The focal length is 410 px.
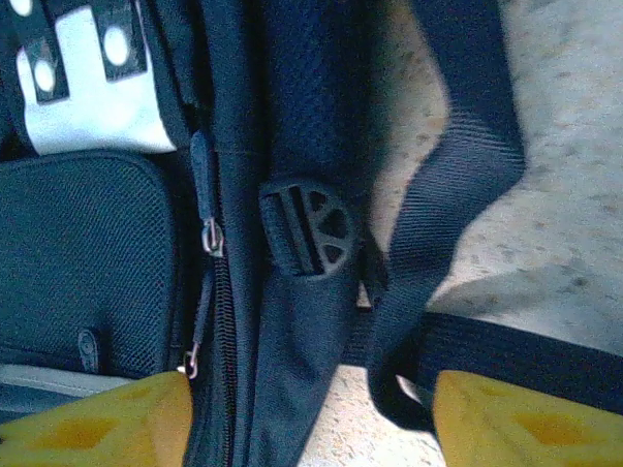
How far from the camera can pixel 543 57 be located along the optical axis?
0.097m

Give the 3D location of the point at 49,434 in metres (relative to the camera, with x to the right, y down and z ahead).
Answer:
(-0.043, 0.033, 0.065)

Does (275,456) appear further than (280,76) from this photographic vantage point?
Yes

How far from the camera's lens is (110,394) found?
0.253 ft

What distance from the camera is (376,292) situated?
14.1 centimetres

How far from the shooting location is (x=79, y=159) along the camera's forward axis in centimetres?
17.9

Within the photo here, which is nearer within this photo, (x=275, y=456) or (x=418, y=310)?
(x=418, y=310)

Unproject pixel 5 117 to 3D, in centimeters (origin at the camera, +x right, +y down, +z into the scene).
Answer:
(-16.5, -6.3, 21.5)

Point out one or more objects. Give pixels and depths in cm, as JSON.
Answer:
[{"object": "dark blue backpack", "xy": [274, 114], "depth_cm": 12.4}, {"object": "black plastic buckle", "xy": [310, 232], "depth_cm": 11.5}, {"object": "wide dark strap", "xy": [460, 176], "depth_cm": 10.6}, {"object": "speckled table", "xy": [563, 145], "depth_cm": 9.8}, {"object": "zipper", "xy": [214, 289], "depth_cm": 14.9}]

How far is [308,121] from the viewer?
0.114 meters

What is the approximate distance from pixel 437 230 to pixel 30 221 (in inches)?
7.75

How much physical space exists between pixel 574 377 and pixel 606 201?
0.137ft

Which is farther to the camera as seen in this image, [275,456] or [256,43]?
[275,456]

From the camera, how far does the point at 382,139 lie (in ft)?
0.434

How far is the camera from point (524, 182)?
106 mm

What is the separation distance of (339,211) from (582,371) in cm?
7.0

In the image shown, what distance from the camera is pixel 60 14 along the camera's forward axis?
0.172 meters

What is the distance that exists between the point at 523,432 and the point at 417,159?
8.2 centimetres
